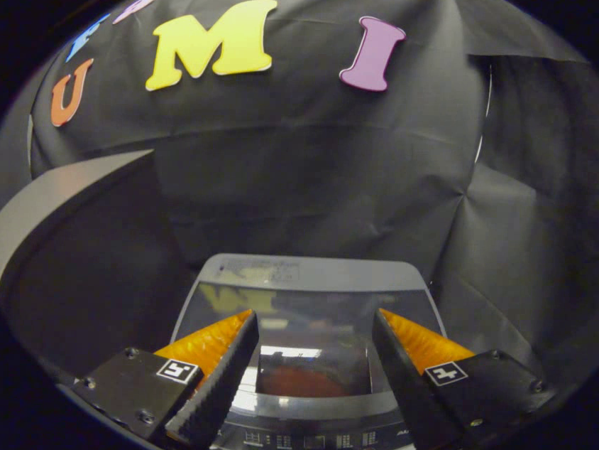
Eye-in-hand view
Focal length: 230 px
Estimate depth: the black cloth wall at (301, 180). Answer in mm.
432 mm
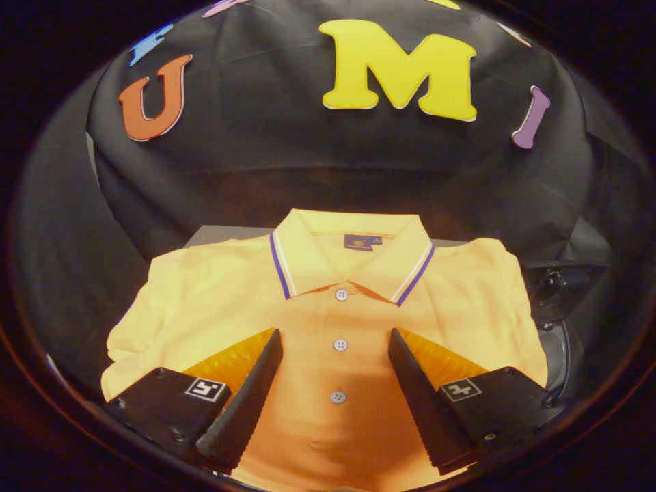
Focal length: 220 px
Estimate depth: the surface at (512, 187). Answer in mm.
476 mm
